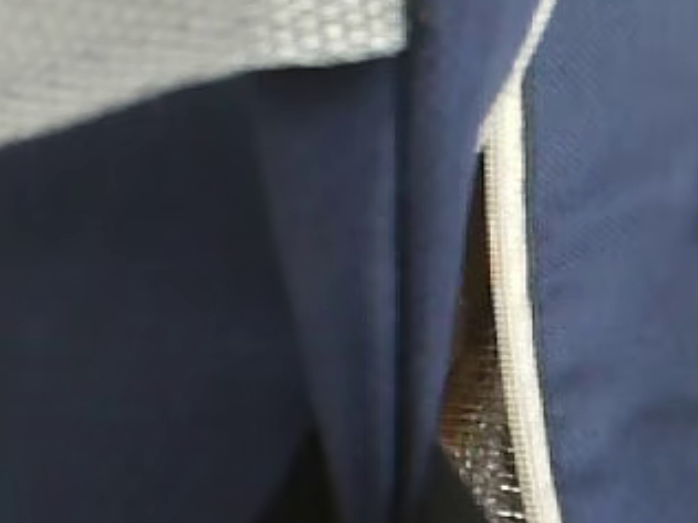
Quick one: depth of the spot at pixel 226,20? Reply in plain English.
Along the camera's viewing axis, the spot at pixel 226,20 is 0.097 metres out.
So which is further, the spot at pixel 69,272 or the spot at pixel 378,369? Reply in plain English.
Between the spot at pixel 69,272 and the spot at pixel 378,369, the one lying at greater depth is the spot at pixel 69,272.
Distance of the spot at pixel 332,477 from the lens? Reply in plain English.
The depth of the spot at pixel 332,477 is 0.101 metres.
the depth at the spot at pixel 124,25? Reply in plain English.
The spot at pixel 124,25 appears at a camera distance of 0.097 metres.
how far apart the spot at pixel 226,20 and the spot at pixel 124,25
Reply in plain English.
The spot at pixel 226,20 and the spot at pixel 124,25 sit about 0.009 metres from each other.
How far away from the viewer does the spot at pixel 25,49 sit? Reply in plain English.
The spot at pixel 25,49 lies at roughly 0.099 metres from the camera.
